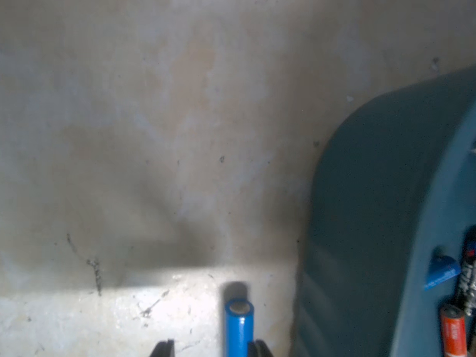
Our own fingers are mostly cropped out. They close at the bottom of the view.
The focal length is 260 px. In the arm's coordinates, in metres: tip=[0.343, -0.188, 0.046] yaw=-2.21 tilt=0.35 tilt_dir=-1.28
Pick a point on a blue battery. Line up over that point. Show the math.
Blue battery: at (236, 350)
Spot straight below the gripper: (205, 305)
Gap right in the picture ~ 0.012 m
Gap up in the picture ~ -0.016 m
Picture right, in the arm's axes = (cos(yaw), sin(yaw)) = (cos(-2.21), sin(-2.21)) = (-0.597, -0.803)
Picture up, in the arm's axes = (-sin(yaw), cos(yaw)) = (0.803, -0.597)
Move = gap right * picture right + gap up * picture up = 0.012 * (-0.597, -0.803) + (-0.016) * (0.803, -0.597) = (-0.020, 0.000) m
Goal = tip + move = (0.343, -0.188) + (-0.020, 0.000) = (0.323, -0.188) m
Distance to move = sqrt((-0.020)**2 + 0.000**2) = 0.02000 m
Lined up before moving (within 0.02 m)? 0.02000 >= 0.02, so no
